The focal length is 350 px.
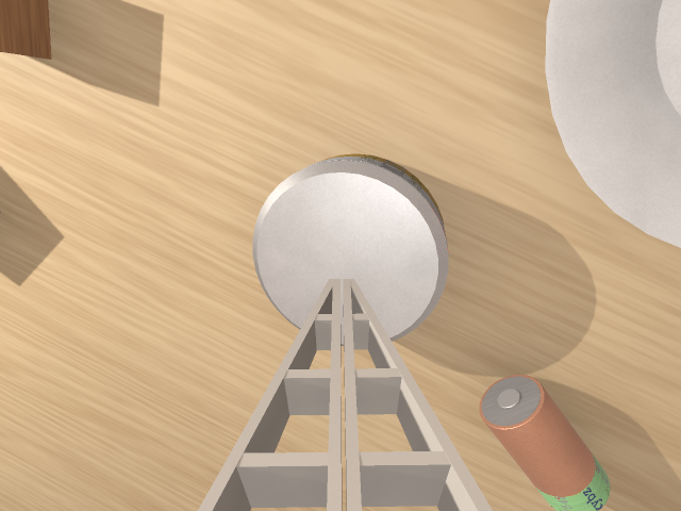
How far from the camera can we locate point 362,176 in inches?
5.22

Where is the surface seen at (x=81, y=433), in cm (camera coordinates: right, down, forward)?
(-21.5, 14.8, 29.5)

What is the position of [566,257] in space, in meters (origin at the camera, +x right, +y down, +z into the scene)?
(0.102, 0.001, 0.160)

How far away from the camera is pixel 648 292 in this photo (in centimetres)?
15.8

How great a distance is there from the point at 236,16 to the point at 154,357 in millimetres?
211

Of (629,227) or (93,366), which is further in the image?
(93,366)

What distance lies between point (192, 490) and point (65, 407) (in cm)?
12.2

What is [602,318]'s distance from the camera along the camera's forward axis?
0.545ft

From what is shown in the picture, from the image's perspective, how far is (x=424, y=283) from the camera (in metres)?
0.14

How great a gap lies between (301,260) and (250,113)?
77mm

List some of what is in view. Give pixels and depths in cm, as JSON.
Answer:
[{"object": "battery", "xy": [544, 444], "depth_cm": 16.0}, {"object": "can", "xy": [353, 241], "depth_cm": 14.3}]

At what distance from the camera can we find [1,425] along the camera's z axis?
0.32 meters

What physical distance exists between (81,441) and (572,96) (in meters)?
0.41

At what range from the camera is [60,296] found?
24.2cm

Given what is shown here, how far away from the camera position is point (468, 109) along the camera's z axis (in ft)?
0.48

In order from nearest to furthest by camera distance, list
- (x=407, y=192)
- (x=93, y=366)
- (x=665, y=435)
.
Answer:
(x=407, y=192), (x=665, y=435), (x=93, y=366)

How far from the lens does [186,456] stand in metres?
0.27

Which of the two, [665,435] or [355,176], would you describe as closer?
[355,176]
